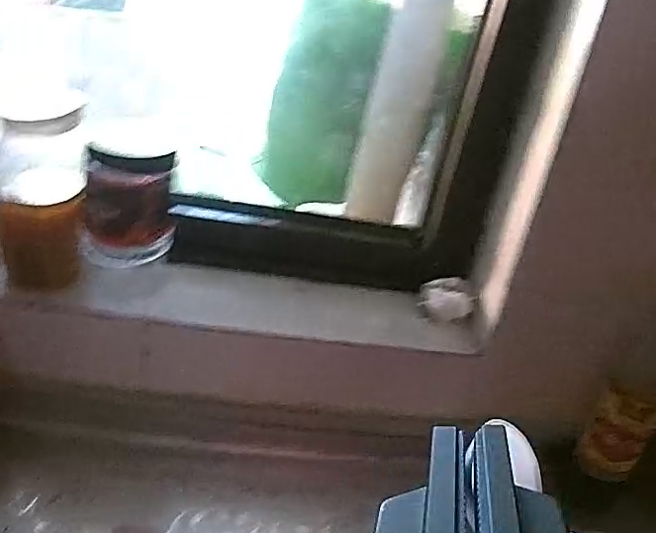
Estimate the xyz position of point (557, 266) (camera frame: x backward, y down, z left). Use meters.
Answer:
(-0.494, 0.000, -0.196)

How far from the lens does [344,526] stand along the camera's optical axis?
0.479 m

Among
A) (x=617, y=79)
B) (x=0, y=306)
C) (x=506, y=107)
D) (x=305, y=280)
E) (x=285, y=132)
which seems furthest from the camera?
(x=285, y=132)

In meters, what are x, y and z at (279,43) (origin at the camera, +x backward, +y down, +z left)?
(-0.657, -0.251, 0.063)

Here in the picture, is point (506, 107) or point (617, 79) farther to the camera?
point (506, 107)

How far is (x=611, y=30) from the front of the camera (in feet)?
1.316

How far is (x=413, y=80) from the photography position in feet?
2.350

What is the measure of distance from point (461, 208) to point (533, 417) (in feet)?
0.728

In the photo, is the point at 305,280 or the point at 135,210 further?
the point at 305,280

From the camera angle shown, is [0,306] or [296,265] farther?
[296,265]

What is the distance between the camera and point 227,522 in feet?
1.514

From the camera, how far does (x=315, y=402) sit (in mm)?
538

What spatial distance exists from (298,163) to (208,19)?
0.771 feet

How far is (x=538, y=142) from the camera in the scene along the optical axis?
1.563 ft

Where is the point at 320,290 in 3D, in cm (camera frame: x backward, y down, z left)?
(-57.5, 2.2, 0.8)

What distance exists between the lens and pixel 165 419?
1.711 ft

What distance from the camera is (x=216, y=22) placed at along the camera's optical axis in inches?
23.31

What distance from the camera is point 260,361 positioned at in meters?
0.515

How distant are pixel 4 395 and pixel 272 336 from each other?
26.3cm

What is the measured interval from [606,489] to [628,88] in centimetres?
38.1

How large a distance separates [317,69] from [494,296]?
365mm

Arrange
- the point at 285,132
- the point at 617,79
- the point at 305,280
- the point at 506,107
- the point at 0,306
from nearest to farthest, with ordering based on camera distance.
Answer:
the point at 617,79, the point at 0,306, the point at 506,107, the point at 305,280, the point at 285,132

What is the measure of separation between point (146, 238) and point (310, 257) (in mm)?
172
